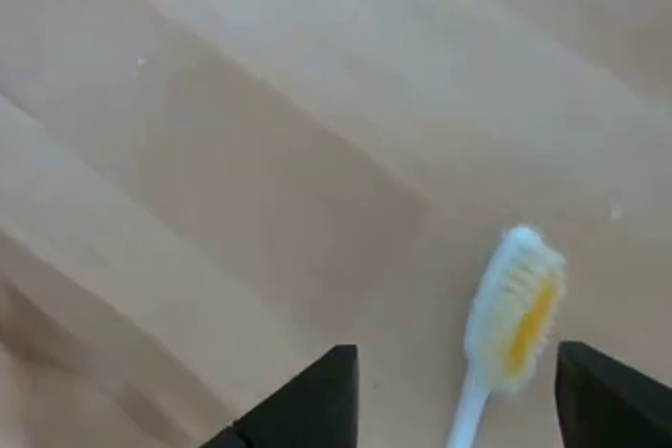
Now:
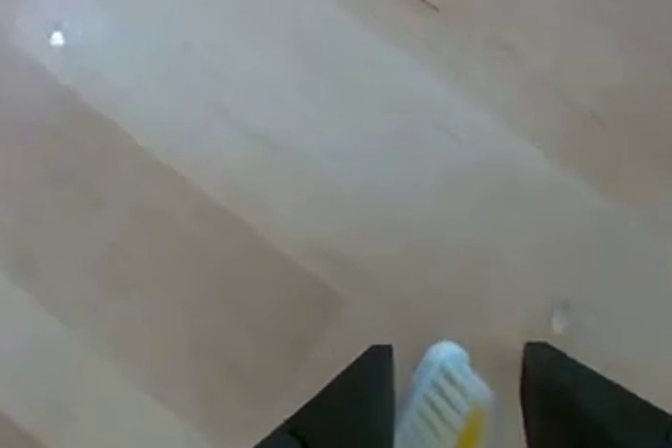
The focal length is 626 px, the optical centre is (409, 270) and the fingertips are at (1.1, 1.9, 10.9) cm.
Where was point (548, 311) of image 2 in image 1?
[607, 200]
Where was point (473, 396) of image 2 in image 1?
[548, 263]
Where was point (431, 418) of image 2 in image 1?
[511, 286]
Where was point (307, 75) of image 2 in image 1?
[407, 19]
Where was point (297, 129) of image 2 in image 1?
[398, 64]
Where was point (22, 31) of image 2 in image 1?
out of view
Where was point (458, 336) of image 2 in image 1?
[532, 223]
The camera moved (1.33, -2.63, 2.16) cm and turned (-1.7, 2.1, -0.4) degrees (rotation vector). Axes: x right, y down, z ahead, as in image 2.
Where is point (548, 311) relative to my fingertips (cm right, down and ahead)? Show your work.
Match in image 1: (607, 200)
Lens distortion: small
Without the rotation = (607, 200) rotated by (1.7, -2.1, 0.4) degrees = (583, 183)
Parallax in y = 183 − 311 = -128 px
Pixels from centre = 183 − 270 = -87 px
Depth = (focal length × move down − pixels from centre × move ahead) ÷ parallax = (626 × (-2.63) − (-87) × 2.16) ÷ (-128) = (-1646.38 − (-187.92)) ÷ (-128) = -1458.46 ÷ (-128) = 11.4 cm
Right of the camera = (x − centre x) × depth ÷ focal length = (548 − 409) × 11.4 ÷ 626 = 2.5 cm
Down from the camera = (y − centre y) × depth ÷ focal length = (311 − 270) × 11.4 ÷ 626 = 0.7 cm
From the fingertips = (right, down, depth) − fingertips = (2.5, 0.7, 11.4) − (1.1, 1.9, 10.9) = (1.4, -1.2, 0.5) cm
Between the fingers? maybe
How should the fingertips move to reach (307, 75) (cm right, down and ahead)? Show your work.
Match in image 1: (407, 19)
Lens distortion: small
Without the rotation = (407, 19) rotated by (1.7, -2.1, 0.4) degrees = (386, -3)
Parallax in x = 386 − 307 = 79 px
Pixels from centre = 386 − 409 = -23 px
Depth = (focal length × move right − pixels from centre × move ahead) ÷ parallax = (626 × 1.33 − (-23) × 2.16) ÷ 79 = (832.58 − (-49.68)) ÷ 79 = 882.26 ÷ 79 = 11.2 cm
Right of the camera = (x − centre x) × depth ÷ focal length = (307 − 409) × 11.2 ÷ 626 = -1.8 cm
Down from the camera = (y − centre y) × depth ÷ focal length = (75 − 270) × 11.2 ÷ 626 = -3.5 cm
From the fingertips = (right, down, depth) − fingertips = (-1.8, -3.5, 11.2) − (1.1, 1.9, 10.9) = (-2.9, -5.4, 0.3) cm
Between the fingers? no
